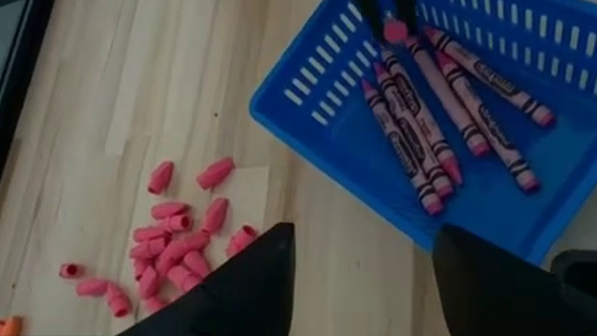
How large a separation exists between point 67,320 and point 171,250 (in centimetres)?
11.0

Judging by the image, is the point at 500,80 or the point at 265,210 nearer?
the point at 500,80

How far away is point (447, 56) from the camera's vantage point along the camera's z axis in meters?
0.249

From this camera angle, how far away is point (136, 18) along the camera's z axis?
0.417 m

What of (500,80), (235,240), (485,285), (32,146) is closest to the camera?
(485,285)

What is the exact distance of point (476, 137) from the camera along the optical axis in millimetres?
225

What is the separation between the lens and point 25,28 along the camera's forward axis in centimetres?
47.6

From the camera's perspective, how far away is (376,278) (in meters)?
0.241

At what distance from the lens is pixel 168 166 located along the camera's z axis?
335mm

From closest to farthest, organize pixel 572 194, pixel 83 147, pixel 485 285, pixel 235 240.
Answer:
pixel 485 285 → pixel 572 194 → pixel 235 240 → pixel 83 147

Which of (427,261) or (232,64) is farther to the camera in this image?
(232,64)

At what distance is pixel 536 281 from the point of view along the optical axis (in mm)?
73

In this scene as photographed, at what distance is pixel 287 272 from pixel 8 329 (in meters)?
0.358

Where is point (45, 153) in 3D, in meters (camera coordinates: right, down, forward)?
(-0.218, -0.013, 0.421)

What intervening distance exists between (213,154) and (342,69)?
0.370ft

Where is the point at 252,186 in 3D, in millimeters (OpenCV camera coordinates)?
(-28, 12, 299)

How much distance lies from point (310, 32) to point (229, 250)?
135mm

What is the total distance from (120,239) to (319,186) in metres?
0.160

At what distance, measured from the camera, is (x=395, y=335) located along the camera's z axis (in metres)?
0.227

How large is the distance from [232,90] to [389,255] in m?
0.164

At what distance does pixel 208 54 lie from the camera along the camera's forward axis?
0.356 meters

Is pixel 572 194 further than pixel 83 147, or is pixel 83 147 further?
pixel 83 147

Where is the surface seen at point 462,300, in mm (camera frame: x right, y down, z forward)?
(31, 25, 88)
